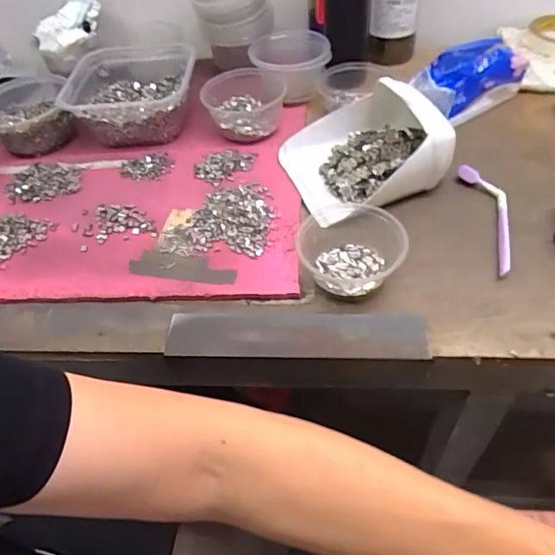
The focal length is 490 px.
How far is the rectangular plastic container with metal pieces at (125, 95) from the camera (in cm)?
71.0
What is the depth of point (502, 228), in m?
0.530
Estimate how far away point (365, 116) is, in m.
0.550
